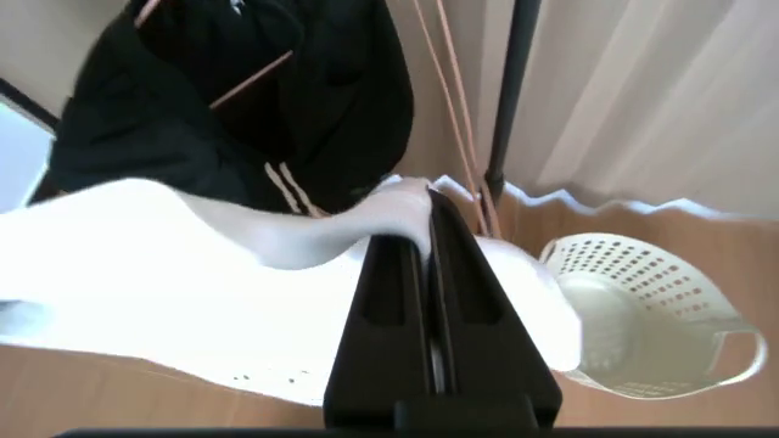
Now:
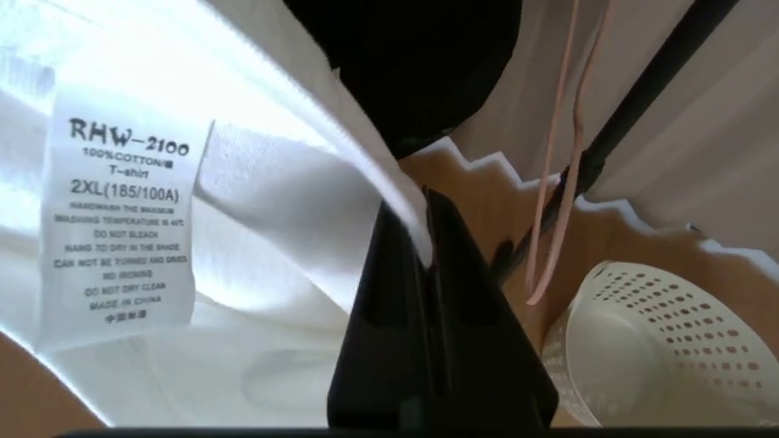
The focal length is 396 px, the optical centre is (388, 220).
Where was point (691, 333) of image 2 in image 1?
[646, 279]
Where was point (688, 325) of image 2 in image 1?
[641, 272]
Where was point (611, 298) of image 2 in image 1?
[575, 268]
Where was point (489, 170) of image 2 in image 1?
[442, 187]
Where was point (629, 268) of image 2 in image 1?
[577, 239]
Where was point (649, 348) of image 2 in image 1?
[620, 301]
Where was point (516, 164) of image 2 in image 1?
[462, 176]
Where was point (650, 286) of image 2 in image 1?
[600, 249]
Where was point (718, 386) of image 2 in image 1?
[680, 316]
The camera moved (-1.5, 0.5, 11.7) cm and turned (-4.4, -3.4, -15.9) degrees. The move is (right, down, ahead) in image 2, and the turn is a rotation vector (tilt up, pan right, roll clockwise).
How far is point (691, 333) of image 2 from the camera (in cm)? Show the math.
Match in image 1: (646, 279)
Lens distortion: small
Corrected for the turn = (646, 279) rotated by (4.4, 3.4, 15.9) degrees = (653, 323)
Shift in x = 653 − 691 = -38 px
Pixels from centre = 653 − 388 = 265 px
Depth = (focal length × move right − pixels from centre × move ahead) / shift = (396 × (-1.5) − 265 × 11.7) / (-38) = (-594 − 3100.5) / (-38) = -3694.5 / (-38) = 97.2 cm
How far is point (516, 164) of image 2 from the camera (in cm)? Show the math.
Match in image 1: (462, 176)
Lens distortion: small
Corrected for the turn = (462, 176) rotated by (4.4, 3.4, 15.9) degrees = (501, 170)
Shift in x = 501 − 516 = -15 px
Pixels from centre = 501 − 388 = 113 px
Depth = (focal length × move right − pixels from centre × move ahead) / shift = (396 × (-1.5) − 113 × 11.7) / (-15) = (-594 − 1322.1) / (-15) = -1916.1 / (-15) = 127.7 cm
